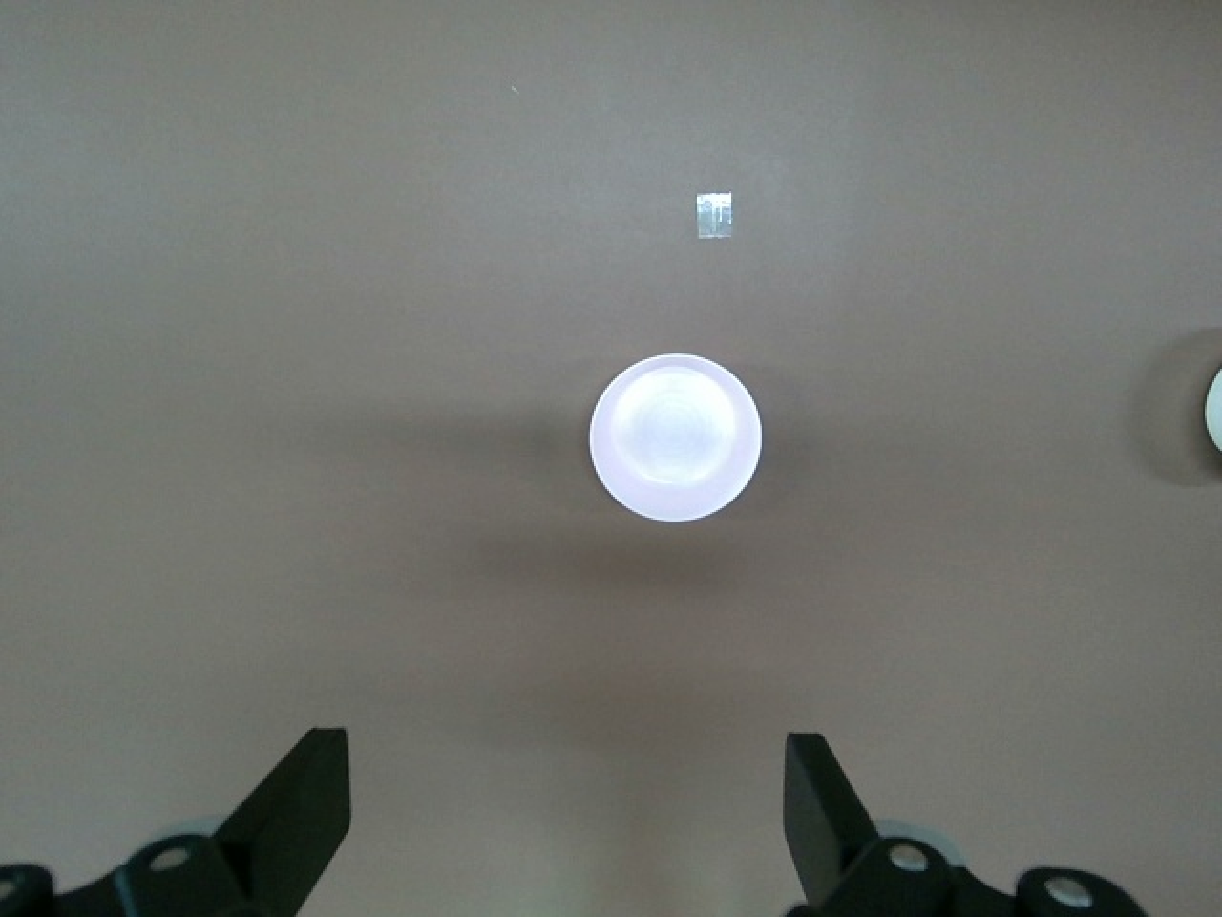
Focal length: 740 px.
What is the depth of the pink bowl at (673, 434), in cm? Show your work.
Actual size ≈ 12.8 cm
Edge pixels: (589, 438), (762, 438)
Apparent size = 762 - 589 = 173 px
Depth = focal length × actual size / apparent size = 740 × 12.8 / 173 = 54.8 cm
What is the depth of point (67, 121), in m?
0.516
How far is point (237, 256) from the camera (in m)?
0.535
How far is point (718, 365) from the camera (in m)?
0.543
